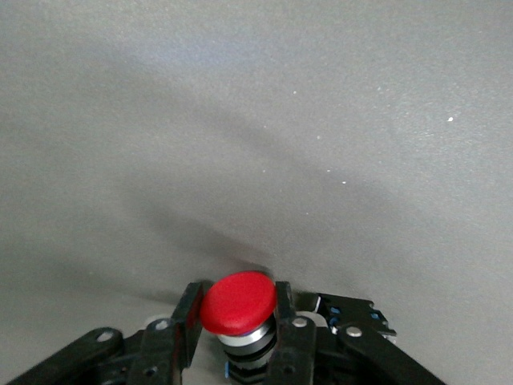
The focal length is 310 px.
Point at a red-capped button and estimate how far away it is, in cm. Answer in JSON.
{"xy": [239, 302], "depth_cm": 13.8}
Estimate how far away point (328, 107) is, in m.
0.140
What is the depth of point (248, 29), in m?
0.129
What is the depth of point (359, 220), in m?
0.158
